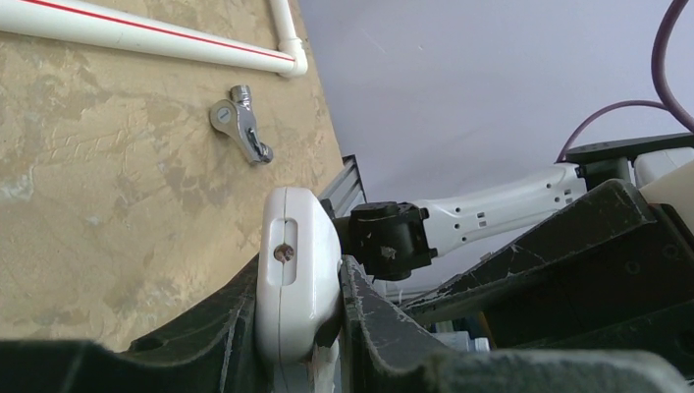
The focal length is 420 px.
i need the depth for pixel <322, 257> 10.7 cm
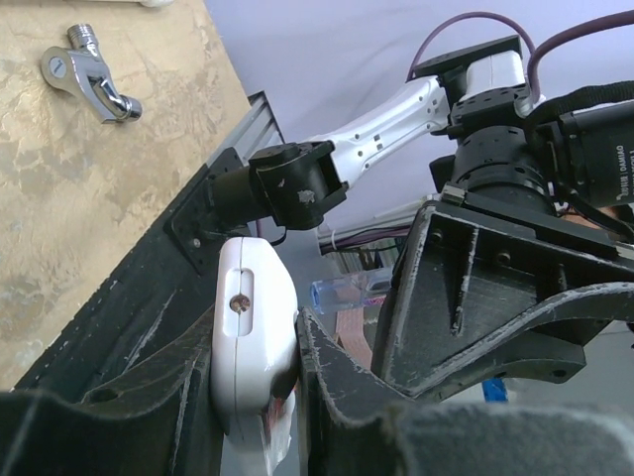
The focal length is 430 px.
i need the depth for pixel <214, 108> 55.0 cm
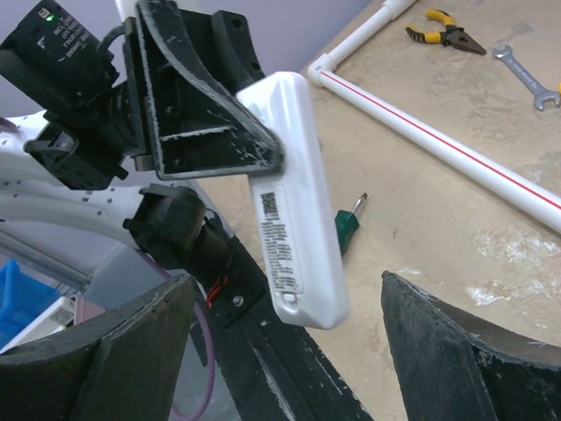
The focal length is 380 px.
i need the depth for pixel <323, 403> 34.7 cm
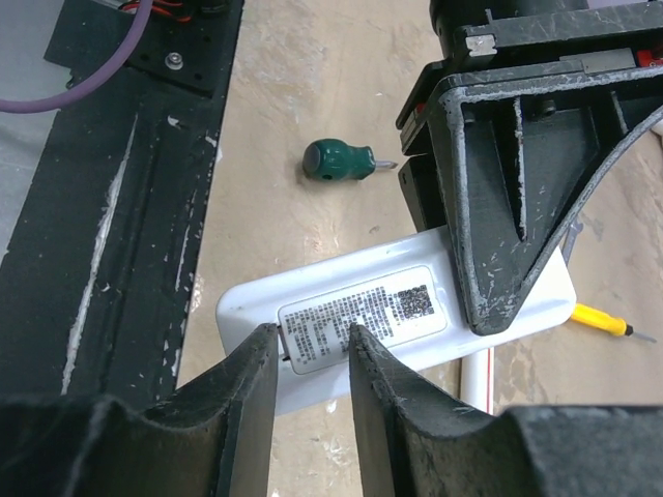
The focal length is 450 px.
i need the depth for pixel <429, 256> 16.1 cm
